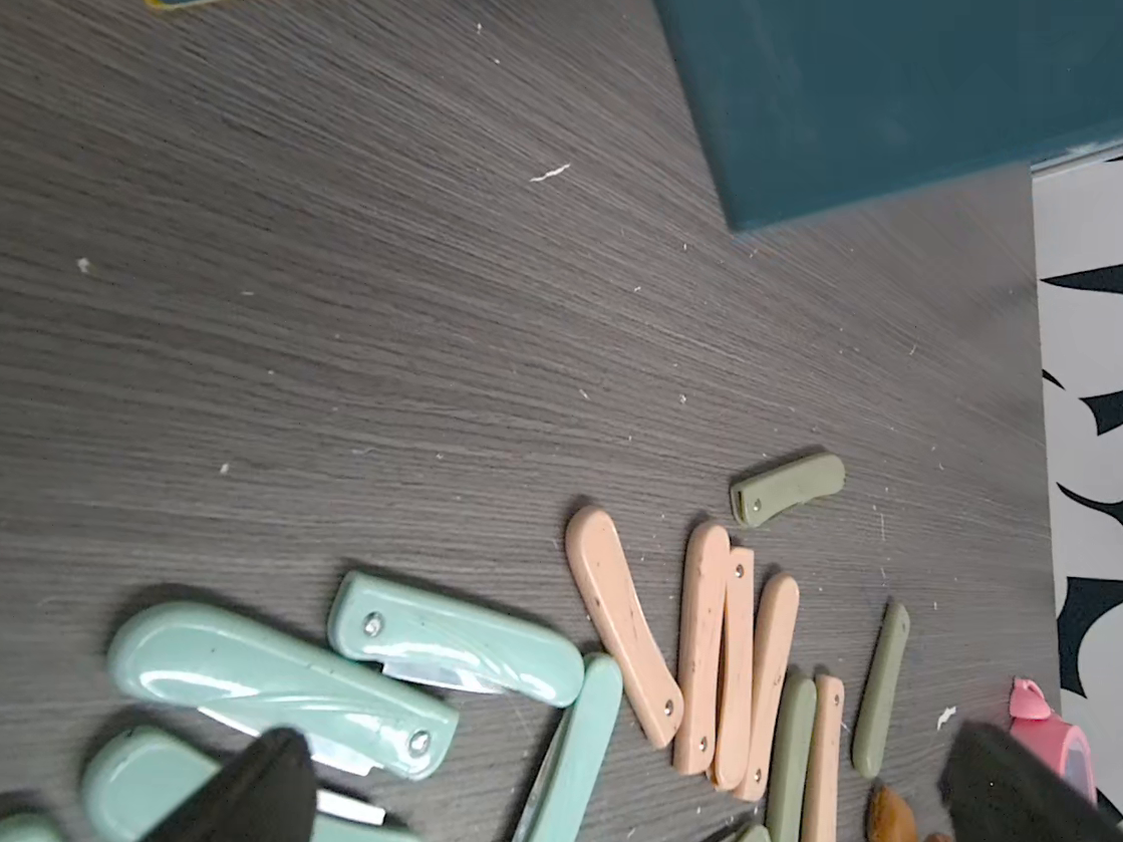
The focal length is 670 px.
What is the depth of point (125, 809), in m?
0.157
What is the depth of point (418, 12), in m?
0.243
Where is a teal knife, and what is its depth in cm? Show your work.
Pixel: (203, 656)
Endpoints: (119, 631), (448, 748)
Apparent span = √((448 − 119)² + (748 − 631)²) = 349 px
Real span ≈ 9.7 cm
Distance from the camera = focal length × real span / apparent span = 670 × 9.7 / 349 = 18.6 cm
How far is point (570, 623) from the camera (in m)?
0.263
